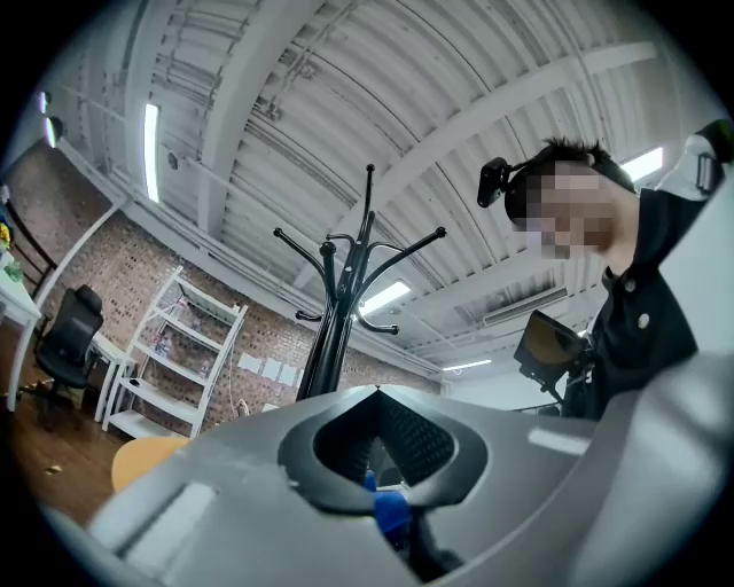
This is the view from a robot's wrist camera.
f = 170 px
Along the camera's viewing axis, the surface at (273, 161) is 1.4 meters out.
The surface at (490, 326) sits 2.6 meters from the camera.
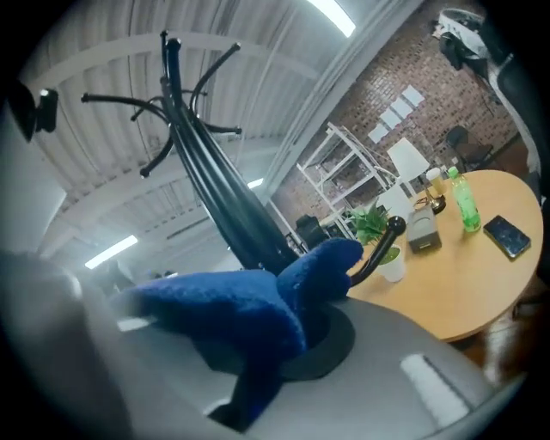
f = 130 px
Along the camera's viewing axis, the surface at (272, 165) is 3.2 meters out.
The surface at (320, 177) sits 2.9 meters from the camera.
